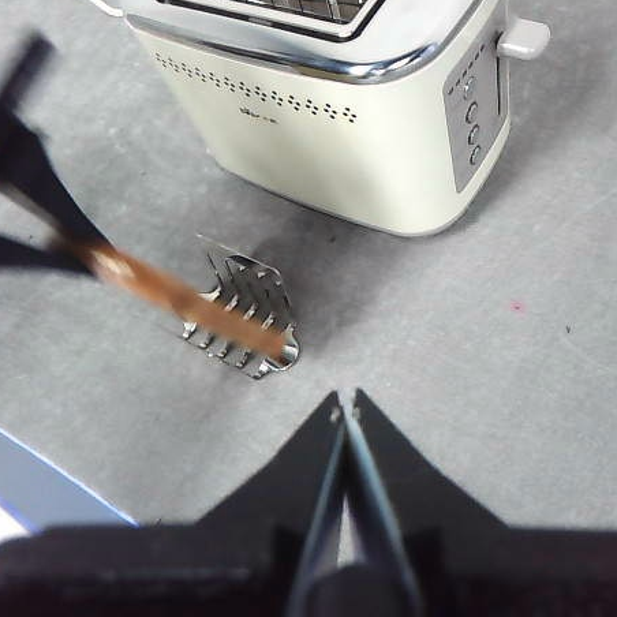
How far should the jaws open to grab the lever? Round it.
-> 3 cm.
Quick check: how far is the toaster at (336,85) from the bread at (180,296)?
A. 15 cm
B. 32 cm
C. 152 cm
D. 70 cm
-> A.
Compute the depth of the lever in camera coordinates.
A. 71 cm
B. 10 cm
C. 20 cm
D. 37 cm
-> D.
